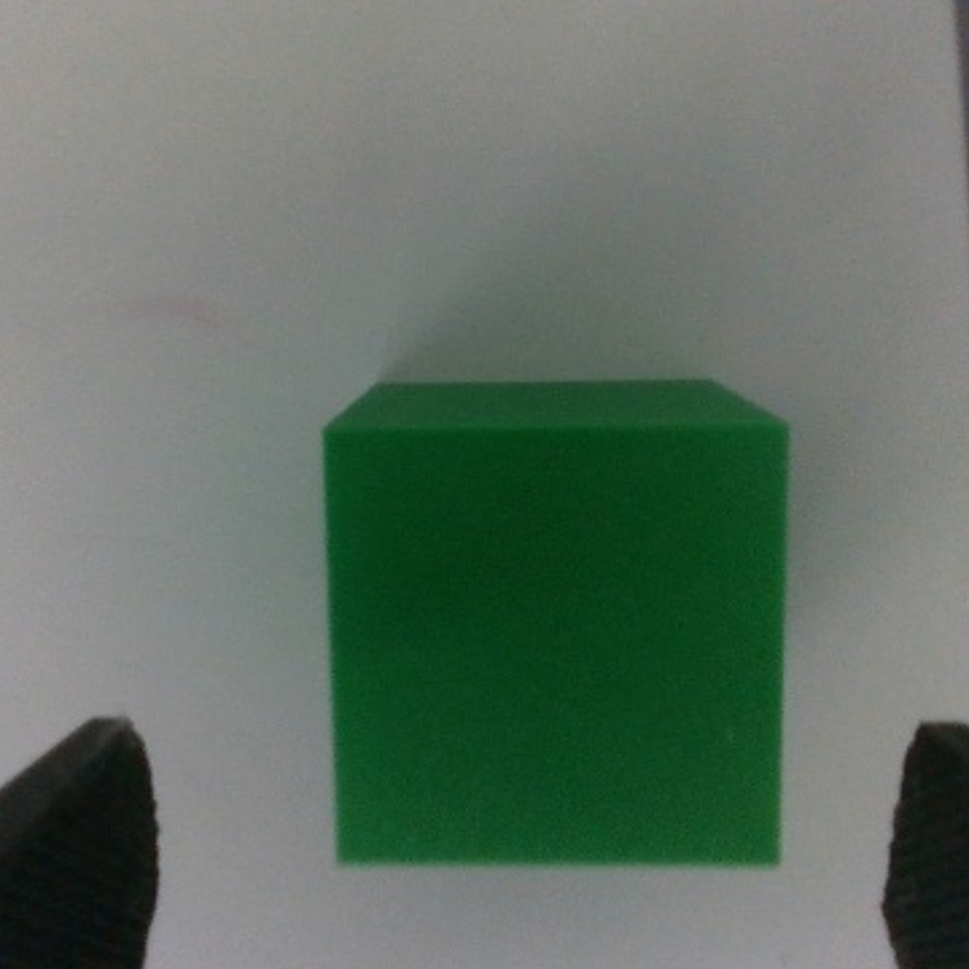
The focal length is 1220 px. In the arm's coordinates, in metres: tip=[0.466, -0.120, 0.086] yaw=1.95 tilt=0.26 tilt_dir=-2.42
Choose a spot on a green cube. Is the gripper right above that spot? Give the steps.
Green cube: at (558, 510)
Spot straight below the gripper: (533, 756)
Offset right in the image ≈ 0.003 m
Offset up in the image ≈ 0.028 m
Image right, in the arm's axes = (cos(yaw), sin(yaw)) = (cos(1.95), sin(1.95)) = (-0.370, 0.929)
Image up, in the arm's axes = (-sin(yaw), cos(yaw)) = (-0.929, -0.370)
Move = offset right * image right + offset up * image up = 0.003 * (-0.370, 0.929) + 0.028 * (-0.929, -0.370) = (-0.027, -0.008) m
Goal = tip + move = (0.466, -0.120) + (-0.027, -0.008) = (0.439, -0.128) m
Length of the move = sqrt((-0.027)^2 + (-0.008)^2) = 0.028 m
Lined up (within 0.02 m)? 0.028 >= 0.02, so no
